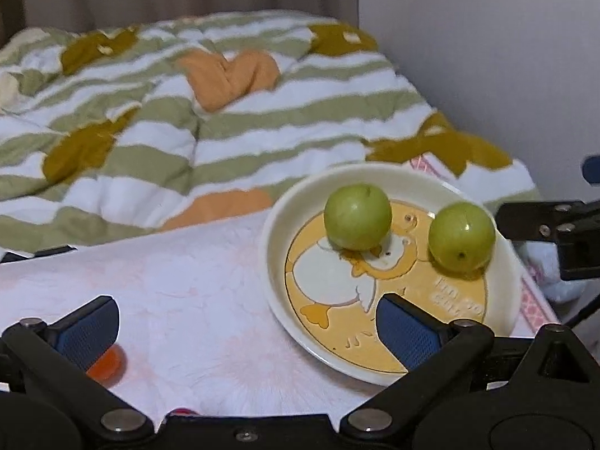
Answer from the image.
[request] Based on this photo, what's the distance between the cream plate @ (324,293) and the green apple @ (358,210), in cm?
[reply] About 6.6 cm
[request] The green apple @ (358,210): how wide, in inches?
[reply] About 2.0 in
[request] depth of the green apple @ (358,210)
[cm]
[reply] About 29.9 cm
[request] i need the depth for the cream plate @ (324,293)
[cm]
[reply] About 29.9 cm
